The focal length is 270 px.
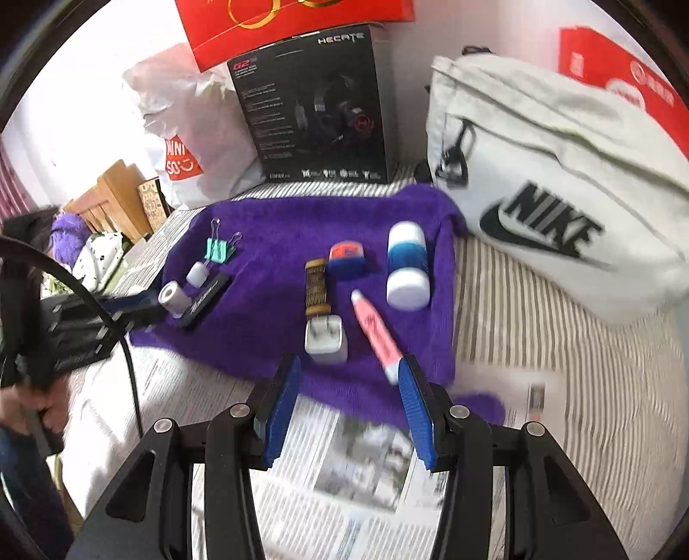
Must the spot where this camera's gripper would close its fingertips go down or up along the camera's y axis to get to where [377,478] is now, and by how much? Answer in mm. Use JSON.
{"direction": "down", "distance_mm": 91}

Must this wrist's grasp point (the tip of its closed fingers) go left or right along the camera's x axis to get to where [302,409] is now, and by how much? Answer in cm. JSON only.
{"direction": "left", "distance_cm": 3.8}

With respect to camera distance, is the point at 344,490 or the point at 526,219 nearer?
the point at 344,490

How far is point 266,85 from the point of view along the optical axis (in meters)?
0.27

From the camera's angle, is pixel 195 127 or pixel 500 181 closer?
pixel 500 181

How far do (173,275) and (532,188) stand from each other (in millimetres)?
400

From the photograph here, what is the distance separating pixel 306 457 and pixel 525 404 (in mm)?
167

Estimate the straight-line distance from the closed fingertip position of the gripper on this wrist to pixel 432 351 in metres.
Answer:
0.07

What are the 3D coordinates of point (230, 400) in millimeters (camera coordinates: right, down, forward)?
(-105, 94, 202)

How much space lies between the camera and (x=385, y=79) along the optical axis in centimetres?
25.4

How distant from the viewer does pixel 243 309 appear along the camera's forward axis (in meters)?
0.25

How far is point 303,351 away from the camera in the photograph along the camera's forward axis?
0.22 meters

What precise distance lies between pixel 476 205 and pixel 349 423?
0.23m

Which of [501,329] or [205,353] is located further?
[205,353]

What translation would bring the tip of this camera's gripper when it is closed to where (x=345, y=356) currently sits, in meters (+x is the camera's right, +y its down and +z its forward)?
(-0.005, 0.012, 0.070)

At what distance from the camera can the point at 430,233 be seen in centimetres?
25.2

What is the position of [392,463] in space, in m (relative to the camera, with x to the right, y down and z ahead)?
(0.030, 0.118, 0.155)

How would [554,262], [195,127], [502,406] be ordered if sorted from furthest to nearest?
1. [195,127]
2. [554,262]
3. [502,406]

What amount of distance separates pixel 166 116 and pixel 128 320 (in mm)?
289

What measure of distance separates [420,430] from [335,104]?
348 mm

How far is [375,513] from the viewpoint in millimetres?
133

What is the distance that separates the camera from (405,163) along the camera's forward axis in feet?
1.30

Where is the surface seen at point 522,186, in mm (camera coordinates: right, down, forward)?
(149, -92, 180)

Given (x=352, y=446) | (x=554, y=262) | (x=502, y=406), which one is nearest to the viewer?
(x=502, y=406)

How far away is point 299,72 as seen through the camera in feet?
0.80

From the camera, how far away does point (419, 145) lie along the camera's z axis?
0.37 metres

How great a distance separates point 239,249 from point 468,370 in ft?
0.95
